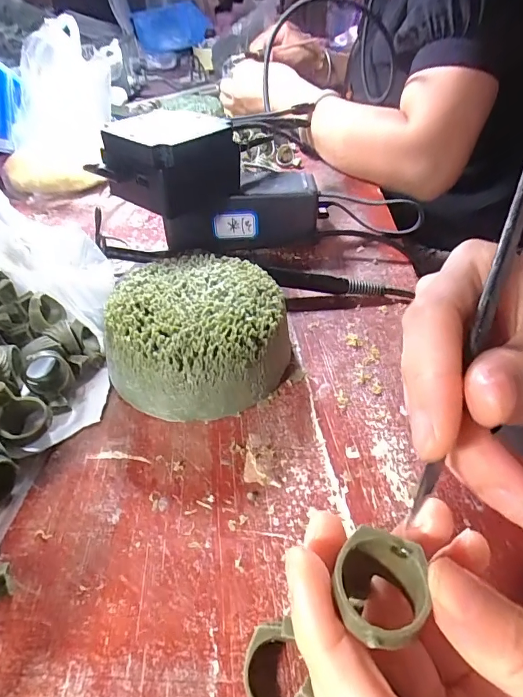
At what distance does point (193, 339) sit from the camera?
0.704 ft

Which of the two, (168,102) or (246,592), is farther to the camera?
(168,102)

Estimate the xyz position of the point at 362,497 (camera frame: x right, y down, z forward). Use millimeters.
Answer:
(47, 69, 199)

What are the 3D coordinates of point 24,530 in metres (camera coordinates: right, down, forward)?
(-0.106, 0.081, 0.190)

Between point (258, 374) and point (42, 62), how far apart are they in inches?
16.25

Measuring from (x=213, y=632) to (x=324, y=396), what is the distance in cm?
12.9

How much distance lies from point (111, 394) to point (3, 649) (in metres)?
0.125

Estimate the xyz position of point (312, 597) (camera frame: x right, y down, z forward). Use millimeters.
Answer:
(13, 63, 107)

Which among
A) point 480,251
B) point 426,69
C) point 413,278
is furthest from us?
point 426,69

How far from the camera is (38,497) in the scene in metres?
0.202

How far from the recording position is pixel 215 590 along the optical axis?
0.558ft

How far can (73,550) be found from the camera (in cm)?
18.3

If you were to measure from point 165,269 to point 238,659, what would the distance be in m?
0.201

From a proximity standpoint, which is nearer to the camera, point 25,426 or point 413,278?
point 25,426

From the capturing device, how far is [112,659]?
0.503 ft

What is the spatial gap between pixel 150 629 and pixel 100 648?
1.8cm

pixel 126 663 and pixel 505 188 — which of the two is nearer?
pixel 126 663

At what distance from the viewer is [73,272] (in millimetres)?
239

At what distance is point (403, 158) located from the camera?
1.466 ft

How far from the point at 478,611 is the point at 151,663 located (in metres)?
0.115

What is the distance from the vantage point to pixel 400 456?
0.706ft

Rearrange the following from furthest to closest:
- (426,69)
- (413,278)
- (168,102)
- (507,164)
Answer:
(168,102) → (507,164) → (426,69) → (413,278)

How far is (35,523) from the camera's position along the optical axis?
0.192m
